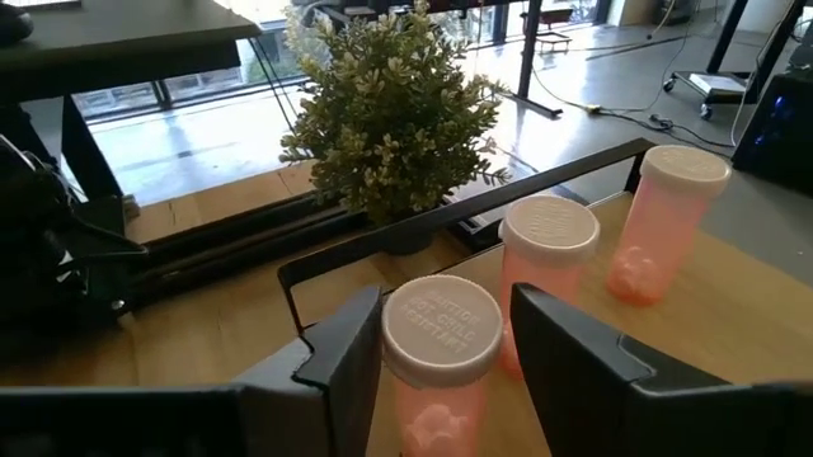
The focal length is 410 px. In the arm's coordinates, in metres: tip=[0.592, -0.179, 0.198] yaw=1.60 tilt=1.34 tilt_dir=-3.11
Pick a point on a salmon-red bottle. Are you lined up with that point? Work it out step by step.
Salmon-red bottle: pixel (437, 362)
Where the gripper would land, going straight down: (454, 297)
Gap right in the image ≈ -0.006 m
Gap up in the image ≈ -0.025 m
Image right, in the arm's axes = (cos(yaw), sin(yaw)) = (cos(1.60), sin(1.60)) = (-0.029, 1.000)
Image up, in the arm's axes = (-sin(yaw), cos(yaw)) = (-1.000, -0.029)
Move = gap right · image right + gap up · image up = -0.006 · (-0.029, 1.000) + (-0.025) · (-1.000, -0.029) = (0.025, -0.005) m
Goal = tip + move = (0.592, -0.179) + (0.025, -0.005) = (0.617, -0.184) m
Length of the move = √(0.025² + (-0.005)²) = 0.025 m
Lined up (within 0.02 m)? 0.025 ≥ 0.02, so no
